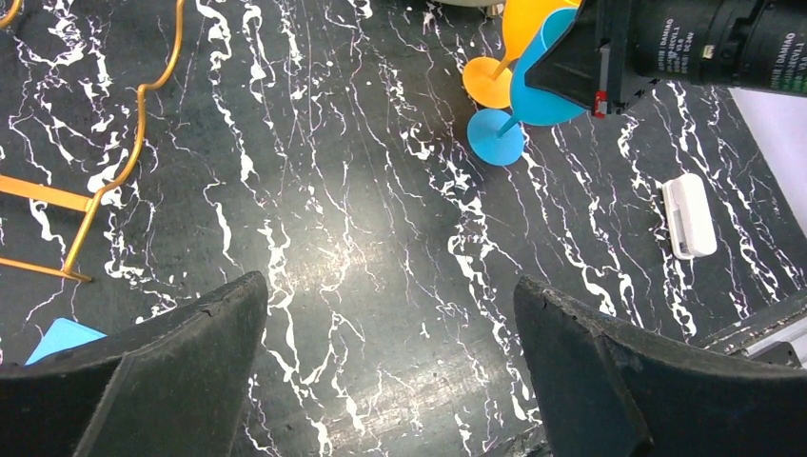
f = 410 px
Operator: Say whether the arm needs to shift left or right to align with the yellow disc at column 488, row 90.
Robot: Right
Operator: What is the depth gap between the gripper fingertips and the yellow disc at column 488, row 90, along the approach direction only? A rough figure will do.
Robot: 38 centimeters
